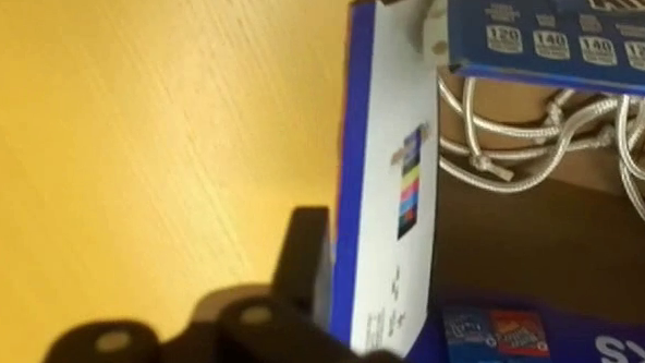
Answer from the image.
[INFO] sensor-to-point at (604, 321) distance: 36.6 cm
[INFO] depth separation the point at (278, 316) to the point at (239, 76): 37.1 cm
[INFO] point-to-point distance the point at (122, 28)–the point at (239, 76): 7.3 cm
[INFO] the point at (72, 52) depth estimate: 49.3 cm
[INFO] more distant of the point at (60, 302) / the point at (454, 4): The point at (60, 302)
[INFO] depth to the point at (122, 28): 48.2 cm
